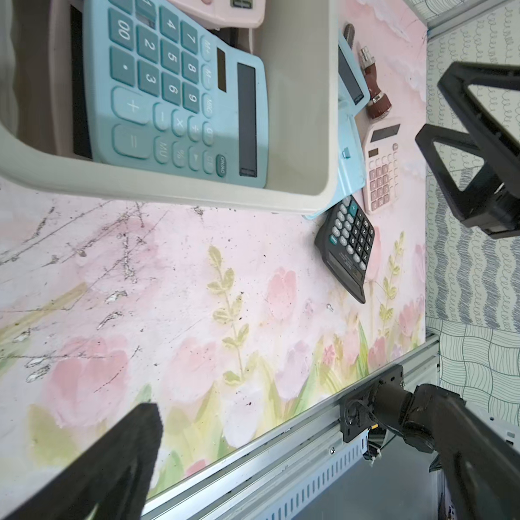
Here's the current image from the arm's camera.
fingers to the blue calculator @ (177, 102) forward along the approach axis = 0.183 meters
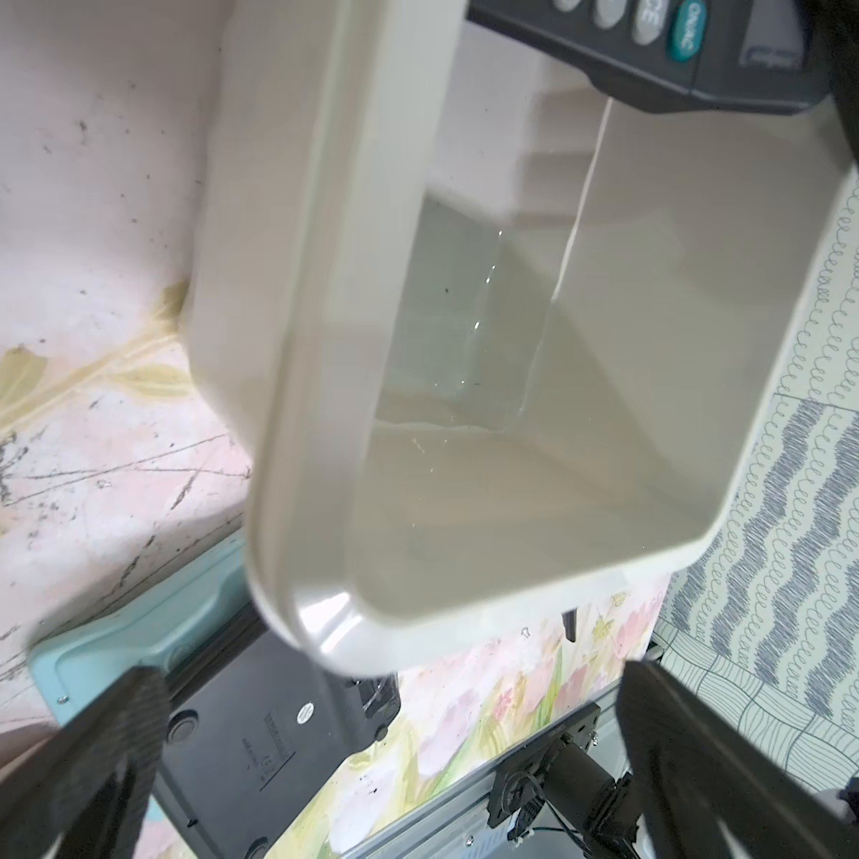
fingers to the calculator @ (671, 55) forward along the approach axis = 0.126 meters
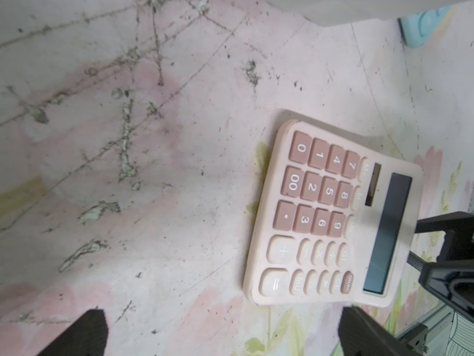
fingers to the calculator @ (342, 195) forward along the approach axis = 0.104 meters
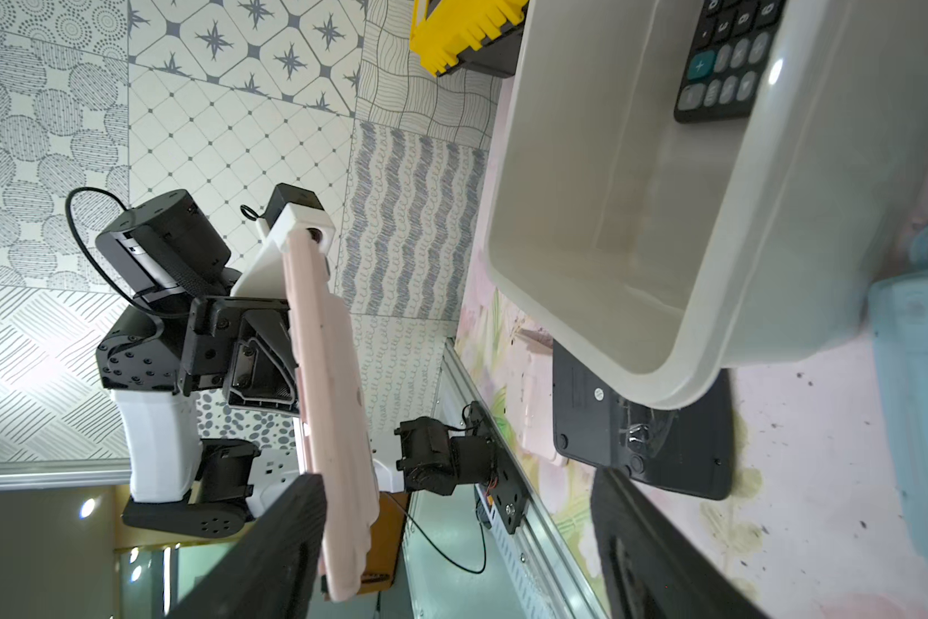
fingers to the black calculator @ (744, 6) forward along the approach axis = 0.241 meters
